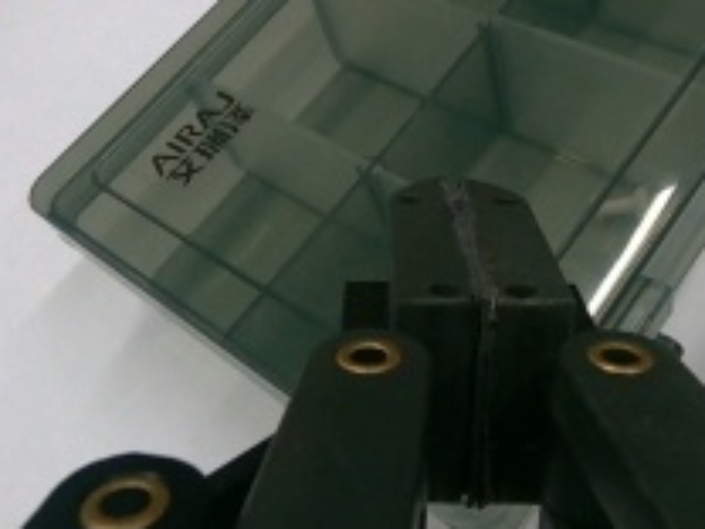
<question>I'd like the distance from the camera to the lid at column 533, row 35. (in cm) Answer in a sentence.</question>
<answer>Along the camera's viewing axis, the lid at column 533, row 35 is 16.7 centimetres out.</answer>
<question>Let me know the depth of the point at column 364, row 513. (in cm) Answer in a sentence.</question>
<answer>In camera coordinates, the point at column 364, row 513 has a depth of 5.7 centimetres.</answer>
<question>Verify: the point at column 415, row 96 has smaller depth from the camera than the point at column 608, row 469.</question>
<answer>Nope.</answer>
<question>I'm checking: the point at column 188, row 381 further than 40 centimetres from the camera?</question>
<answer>Nope.</answer>
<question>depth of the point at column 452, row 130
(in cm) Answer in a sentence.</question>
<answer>From where the picture was taken, the point at column 452, row 130 is about 18.3 centimetres away.</answer>
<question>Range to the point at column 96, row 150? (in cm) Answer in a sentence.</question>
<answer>The point at column 96, row 150 lies at roughly 18.4 centimetres from the camera.</answer>
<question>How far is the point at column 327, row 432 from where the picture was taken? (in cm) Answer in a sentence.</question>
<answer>From the lens, the point at column 327, row 432 is about 6.7 centimetres away.</answer>
